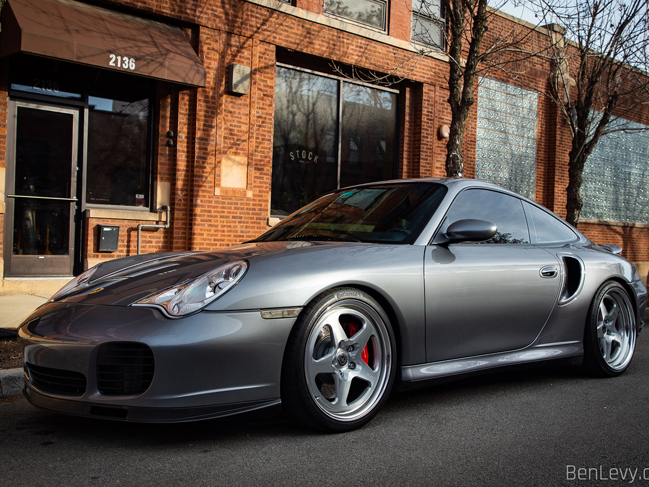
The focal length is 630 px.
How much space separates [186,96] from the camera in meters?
9.70

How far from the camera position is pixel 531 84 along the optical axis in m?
14.7

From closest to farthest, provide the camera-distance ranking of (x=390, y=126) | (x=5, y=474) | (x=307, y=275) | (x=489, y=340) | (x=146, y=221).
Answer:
(x=5, y=474)
(x=307, y=275)
(x=489, y=340)
(x=146, y=221)
(x=390, y=126)

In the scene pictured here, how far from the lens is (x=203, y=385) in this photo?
2830 millimetres

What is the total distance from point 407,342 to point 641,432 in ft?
4.42

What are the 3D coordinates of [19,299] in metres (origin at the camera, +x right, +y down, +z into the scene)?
(-3.84, 0.70, 7.86)

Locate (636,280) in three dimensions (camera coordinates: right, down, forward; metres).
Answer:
(2.55, 0.30, 5.14)

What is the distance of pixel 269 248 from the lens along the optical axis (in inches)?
142

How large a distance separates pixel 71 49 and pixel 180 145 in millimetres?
2248

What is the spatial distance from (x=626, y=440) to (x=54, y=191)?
8.05 meters

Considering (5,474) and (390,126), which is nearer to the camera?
(5,474)

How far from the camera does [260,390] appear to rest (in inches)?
116

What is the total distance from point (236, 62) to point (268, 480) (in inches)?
336

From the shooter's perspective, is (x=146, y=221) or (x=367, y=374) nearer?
(x=367, y=374)

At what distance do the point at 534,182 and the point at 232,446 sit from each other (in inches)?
533

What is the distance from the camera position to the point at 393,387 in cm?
354

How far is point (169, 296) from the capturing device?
2.96 metres

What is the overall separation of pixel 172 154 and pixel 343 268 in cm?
709

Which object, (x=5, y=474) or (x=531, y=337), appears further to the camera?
(x=531, y=337)

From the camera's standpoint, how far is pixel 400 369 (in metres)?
3.51

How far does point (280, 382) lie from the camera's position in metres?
3.04

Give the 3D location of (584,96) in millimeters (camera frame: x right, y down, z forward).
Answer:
(4792, -2701, 11552)

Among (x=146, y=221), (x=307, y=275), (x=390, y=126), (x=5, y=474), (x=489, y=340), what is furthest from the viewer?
(x=390, y=126)
